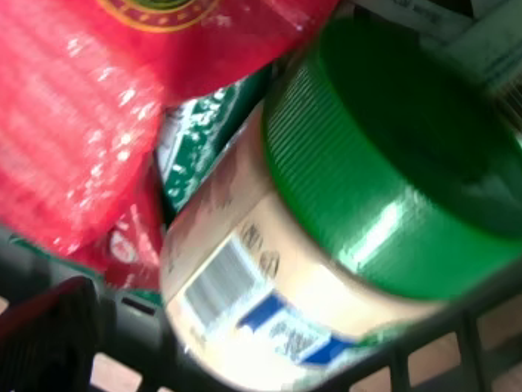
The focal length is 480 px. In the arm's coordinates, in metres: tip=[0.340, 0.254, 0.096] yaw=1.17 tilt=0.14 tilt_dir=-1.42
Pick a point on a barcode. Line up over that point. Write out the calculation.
Barcode: at (228, 283)
Going straight down, the gripper lands at: (319, 298)
Gap right in the image ≈ -0.021 m
Gap up in the image ≈ -0.005 m (measured parallel to the ground, though from here the point appears above the landing spot)
Image right, in the arm's axes = (cos(yaw), sin(yaw)) = (cos(1.17), sin(1.17)) = (0.390, 0.921)
Image up, in the arm's axes = (-sin(yaw), cos(yaw)) = (-0.921, 0.390)
Move = gap right × image right + gap up × image up = -0.021 × (0.390, 0.921) + (-0.005) × (-0.921, 0.390) = (-0.004, -0.021) m
Goal = tip + move = (0.340, 0.254) + (-0.004, -0.021) = (0.336, 0.233) m
Length of the move = √((-0.004)² + (-0.021)²) = 0.021 m
Lined up to begin with (within 0.02 m)? 0.021 ≥ 0.02, so no
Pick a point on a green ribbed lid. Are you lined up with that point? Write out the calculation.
Green ribbed lid: at (405, 181)
Going straight down, the gripper lands at: (319, 298)
Gap right in the image ≈ 0.015 m
Gap up in the image ≈ 0.028 m
Image right, in the arm's axes = (cos(yaw), sin(yaw)) = (cos(1.17), sin(1.17)) = (0.390, 0.921)
Image up, in the arm's axes = (-sin(yaw), cos(yaw)) = (-0.921, 0.390)
Move = gap right × image right + gap up × image up = 0.015 × (0.390, 0.921) + 0.028 × (-0.921, 0.390) = (-0.020, 0.025) m
Goal = tip + move = (0.340, 0.254) + (-0.020, 0.025) = (0.320, 0.279) m
Length of the move = √((-0.020)² + 0.025²) = 0.032 m
Lined up (within 0.02 m)? 0.032 ≥ 0.02, so no
